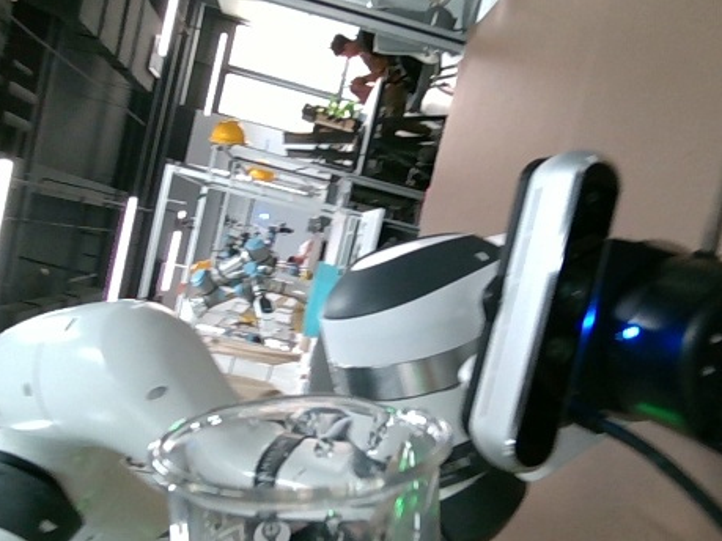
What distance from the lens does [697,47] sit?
0.50m

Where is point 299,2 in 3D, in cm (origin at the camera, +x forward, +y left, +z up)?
(139.4, 13.7, 59.9)

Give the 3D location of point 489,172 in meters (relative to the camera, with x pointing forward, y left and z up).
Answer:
(1.012, -0.214, 0.162)

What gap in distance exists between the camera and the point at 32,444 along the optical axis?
459 millimetres

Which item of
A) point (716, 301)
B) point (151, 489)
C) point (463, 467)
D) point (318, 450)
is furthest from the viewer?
point (151, 489)

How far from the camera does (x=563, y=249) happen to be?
158 mm

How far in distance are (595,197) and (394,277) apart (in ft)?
0.33

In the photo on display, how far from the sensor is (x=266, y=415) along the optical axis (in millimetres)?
132

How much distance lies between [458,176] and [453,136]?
16.0cm

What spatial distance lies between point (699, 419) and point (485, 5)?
135.8 cm

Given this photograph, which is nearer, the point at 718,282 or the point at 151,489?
the point at 718,282

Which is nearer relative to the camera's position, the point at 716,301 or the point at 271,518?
the point at 271,518

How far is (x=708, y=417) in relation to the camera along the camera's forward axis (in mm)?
155

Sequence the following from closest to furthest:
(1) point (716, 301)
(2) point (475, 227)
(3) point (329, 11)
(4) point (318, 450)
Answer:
1. (4) point (318, 450)
2. (1) point (716, 301)
3. (2) point (475, 227)
4. (3) point (329, 11)

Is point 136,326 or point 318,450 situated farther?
point 136,326

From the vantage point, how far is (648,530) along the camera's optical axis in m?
0.41

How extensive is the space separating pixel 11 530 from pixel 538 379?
0.45 metres

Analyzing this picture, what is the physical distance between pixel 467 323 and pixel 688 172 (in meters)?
0.34

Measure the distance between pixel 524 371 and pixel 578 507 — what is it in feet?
1.37

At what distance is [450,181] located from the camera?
1266mm

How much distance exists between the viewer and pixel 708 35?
493mm

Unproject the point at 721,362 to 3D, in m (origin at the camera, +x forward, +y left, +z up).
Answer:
(0.153, -0.093, -0.024)

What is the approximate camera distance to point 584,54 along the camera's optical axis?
736mm
